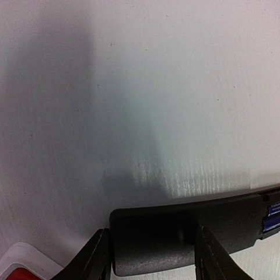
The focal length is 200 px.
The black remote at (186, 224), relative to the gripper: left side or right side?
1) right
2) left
1
